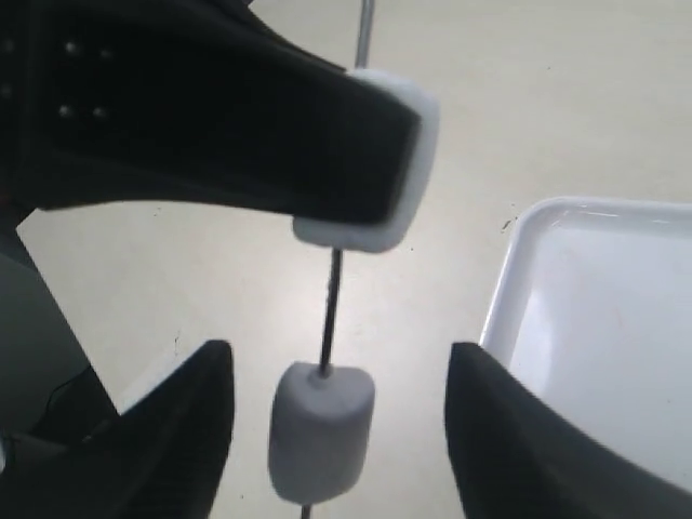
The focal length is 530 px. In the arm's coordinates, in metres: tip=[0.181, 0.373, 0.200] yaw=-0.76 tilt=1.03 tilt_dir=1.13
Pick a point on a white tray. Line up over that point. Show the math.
White tray: at (589, 321)
Going straight down, the gripper lands at: (527, 504)
Error right in the picture ≈ 0.052 m
Error up in the picture ≈ 0.093 m
Picture right, in the arm's axes = (cos(yaw), sin(yaw)) = (cos(-0.76), sin(-0.76)) = (0.725, -0.689)
Picture up, in the arm's axes = (-sin(yaw), cos(yaw)) = (0.689, 0.725)
Move = error right × picture right + error up × picture up = 0.052 × (0.725, -0.689) + 0.093 × (0.689, 0.725) = (0.102, 0.032) m
Goal = tip + move = (0.181, 0.373) + (0.102, 0.032) = (0.283, 0.405) m
Distance to move = √(0.102² + 0.032²) = 0.107 m
Lined up to begin with (within 0.02 m)? 0.107 ≥ 0.02, so no
